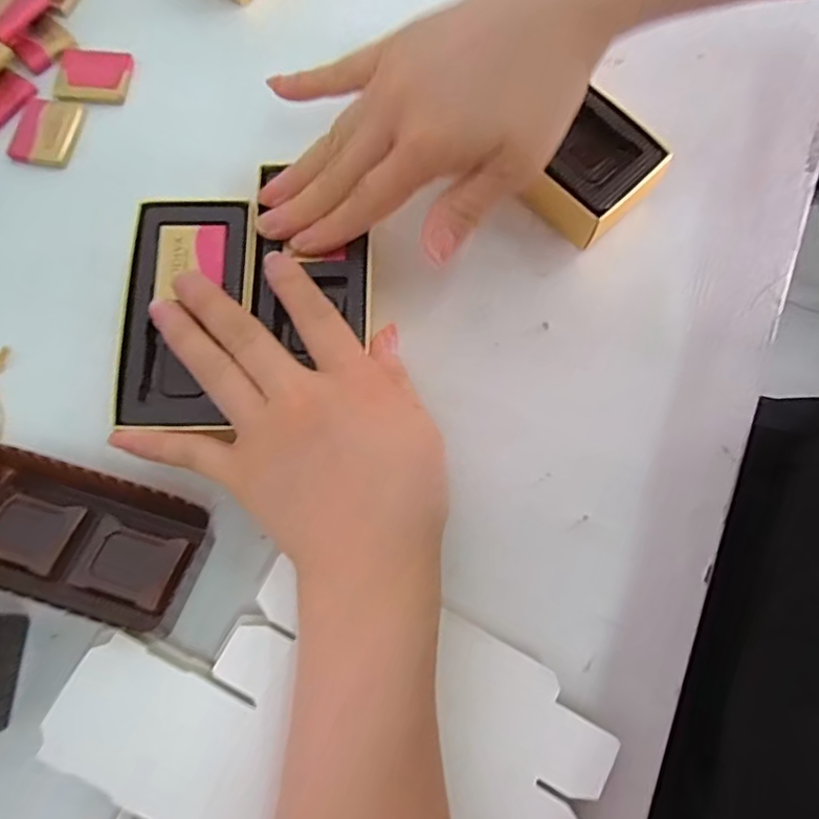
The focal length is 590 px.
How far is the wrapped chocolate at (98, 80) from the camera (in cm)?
34.2
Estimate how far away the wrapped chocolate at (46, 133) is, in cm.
33.2
